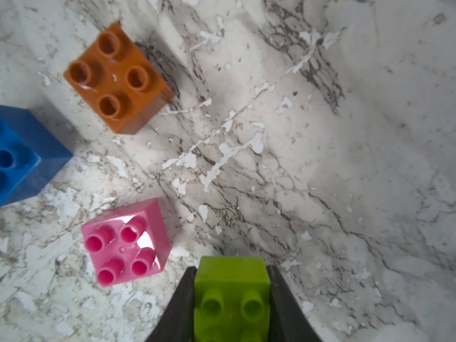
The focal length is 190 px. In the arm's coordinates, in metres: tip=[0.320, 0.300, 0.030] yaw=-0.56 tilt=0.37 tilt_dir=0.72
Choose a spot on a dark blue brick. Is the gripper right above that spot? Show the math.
Dark blue brick: pixel (2, 154)
Where the gripper would land: (228, 279)
Error right in the picture ≈ -0.095 m
Error up in the picture ≈ 0.058 m
Picture right, in the arm's axes = (cos(yaw), sin(yaw)) = (cos(-0.56), sin(-0.56)) = (0.847, -0.531)
Picture up, in the arm's axes = (-sin(yaw), cos(yaw)) = (0.531, 0.847)
Move = error right × picture right + error up × picture up = -0.095 × (0.847, -0.531) + 0.058 × (0.531, 0.847) = (-0.050, 0.100) m
Target = tip + move = (0.320, 0.300) + (-0.050, 0.100) = (0.270, 0.400) m
Distance to move = √((-0.050)² + 0.100²) = 0.112 m
Lined up (within 0.02 m)? 0.112 ≥ 0.02, so no
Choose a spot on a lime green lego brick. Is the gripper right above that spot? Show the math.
Lime green lego brick: pixel (231, 284)
Where the gripper would land: (228, 279)
Error right in the picture ≈ 0.000 m
Error up in the picture ≈ 0.012 m, after correcting for the viewing angle (in raw pixels, the point is below the landing spot)
Picture right, in the arm's axes = (cos(yaw), sin(yaw)) = (cos(-0.56), sin(-0.56)) = (0.847, -0.531)
Picture up, in the arm's axes = (-sin(yaw), cos(yaw)) = (0.531, 0.847)
Move = error right × picture right + error up × picture up = 0.000 × (0.847, -0.531) + 0.012 × (0.531, 0.847) = (0.006, 0.010) m
Target = tip + move = (0.320, 0.300) + (0.006, 0.010) = (0.326, 0.310) m
Distance to move = √(0.006² + 0.010²) = 0.012 m
Lined up (within 0.02 m)? 0.012 < 0.02, so yes
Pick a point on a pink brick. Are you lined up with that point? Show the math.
Pink brick: pixel (126, 241)
Where the gripper would land: (228, 279)
Error right in the picture ≈ -0.047 m
Error up in the picture ≈ 0.022 m
Picture right, in the arm's axes = (cos(yaw), sin(yaw)) = (cos(-0.56), sin(-0.56)) = (0.847, -0.531)
Picture up, in the arm's axes = (-sin(yaw), cos(yaw)) = (0.531, 0.847)
Move = error right × picture right + error up × picture up = -0.047 × (0.847, -0.531) + 0.022 × (0.531, 0.847) = (-0.028, 0.044) m
Target = tip + move = (0.320, 0.300) + (-0.028, 0.044) = (0.292, 0.344) m
Distance to move = √((-0.028)² + 0.044²) = 0.052 m
Lined up (within 0.02 m)? 0.052 ≥ 0.02, so no
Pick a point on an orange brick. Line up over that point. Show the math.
Orange brick: pixel (117, 78)
Where the gripper would land: (228, 279)
Error right in the picture ≈ -0.049 m
Error up in the picture ≈ 0.089 m
Picture right, in the arm's axes = (cos(yaw), sin(yaw)) = (cos(-0.56), sin(-0.56)) = (0.847, -0.531)
Picture up, in the arm's axes = (-sin(yaw), cos(yaw)) = (0.531, 0.847)
Move = error right × picture right + error up × picture up = -0.049 × (0.847, -0.531) + 0.089 × (0.531, 0.847) = (0.006, 0.101) m
Target = tip + move = (0.320, 0.300) + (0.006, 0.101) = (0.326, 0.401) m
Distance to move = √(0.006² + 0.101²) = 0.101 m
Lined up before the move (within 0.02 m)? 0.101 ≥ 0.02, so no
